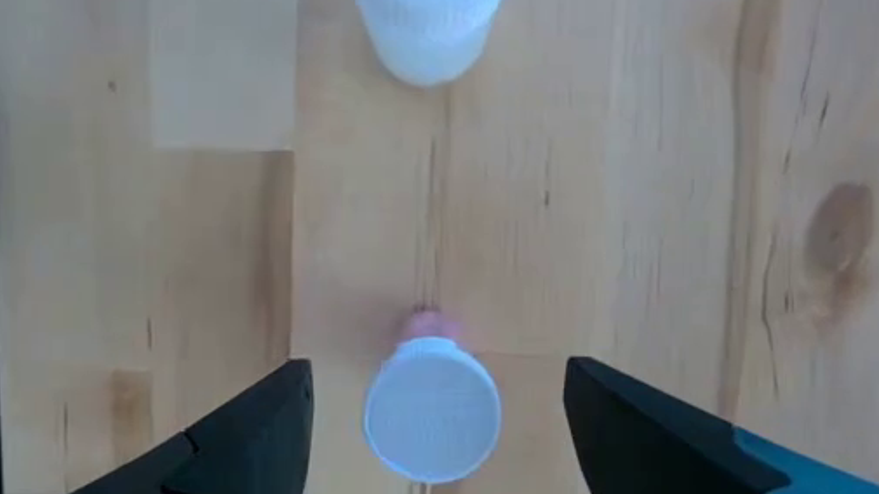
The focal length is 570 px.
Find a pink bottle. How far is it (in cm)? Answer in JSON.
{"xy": [430, 416], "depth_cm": 10.6}
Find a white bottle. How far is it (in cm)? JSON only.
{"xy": [427, 14], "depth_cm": 10.5}
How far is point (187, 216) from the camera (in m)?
0.168
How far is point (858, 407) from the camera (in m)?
0.162
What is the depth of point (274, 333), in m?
0.170
